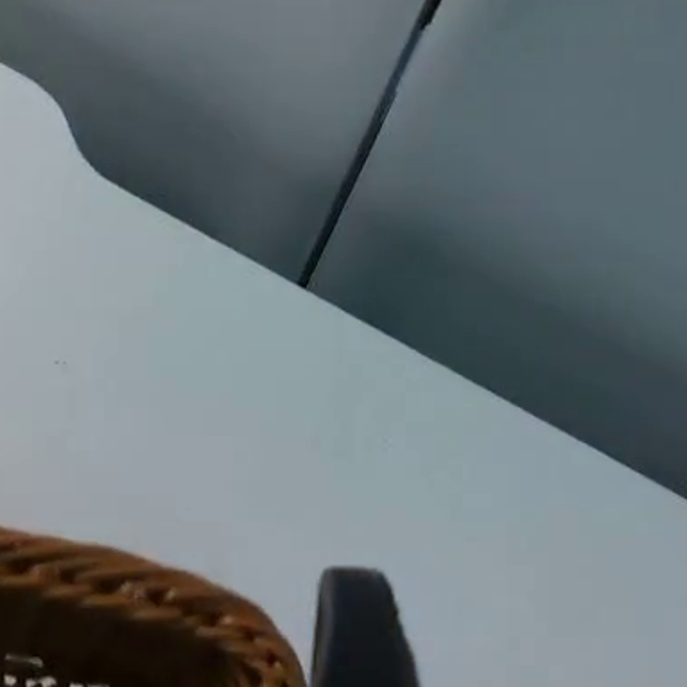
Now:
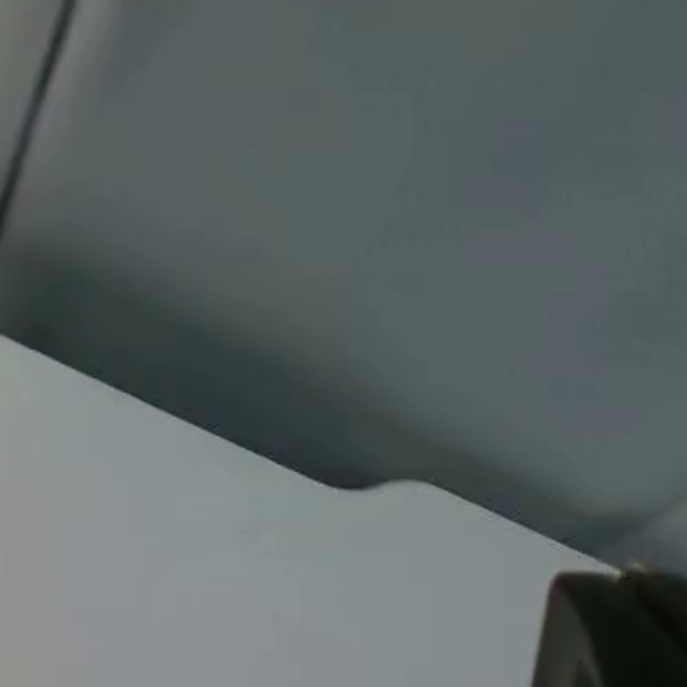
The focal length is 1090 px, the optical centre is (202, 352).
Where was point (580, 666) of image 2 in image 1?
on the gripper
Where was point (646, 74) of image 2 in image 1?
out of view
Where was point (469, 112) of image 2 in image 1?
out of view
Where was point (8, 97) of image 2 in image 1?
[394, 35]
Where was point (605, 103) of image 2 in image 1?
out of view
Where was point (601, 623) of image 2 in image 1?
on the gripper
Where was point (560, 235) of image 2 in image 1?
out of view
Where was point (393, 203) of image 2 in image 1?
out of view
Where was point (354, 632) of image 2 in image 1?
out of view
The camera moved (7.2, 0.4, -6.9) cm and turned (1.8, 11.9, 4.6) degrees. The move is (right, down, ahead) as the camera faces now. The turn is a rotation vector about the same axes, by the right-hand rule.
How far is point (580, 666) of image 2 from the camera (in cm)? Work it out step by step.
Match in image 1: it moves with the camera, so can't triangulate
Depth by eye ≈ 10.5 cm
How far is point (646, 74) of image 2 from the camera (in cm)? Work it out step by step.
Match in image 1: out of view, so can't triangulate
Depth by eye ≈ 45.3 cm
